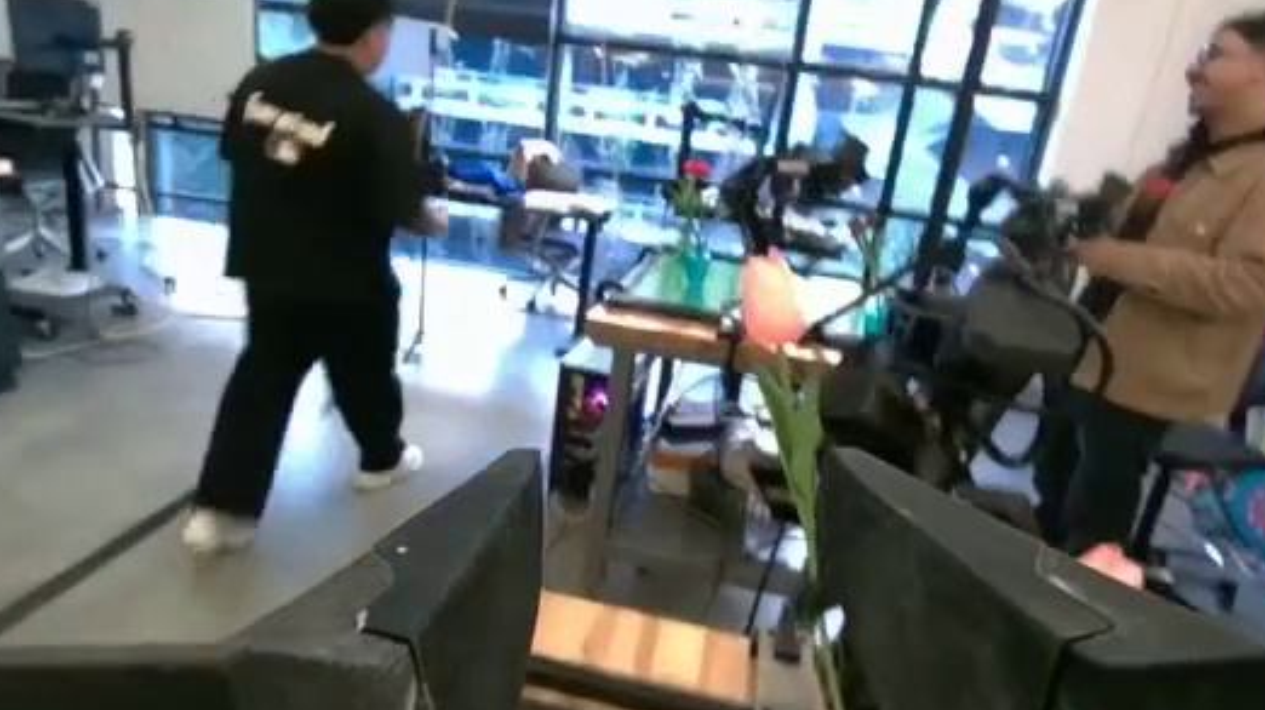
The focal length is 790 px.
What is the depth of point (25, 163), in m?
3.312
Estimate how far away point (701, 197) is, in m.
2.713
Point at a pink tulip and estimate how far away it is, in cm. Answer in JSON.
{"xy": [774, 316], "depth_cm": 40.9}
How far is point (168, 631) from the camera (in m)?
1.863
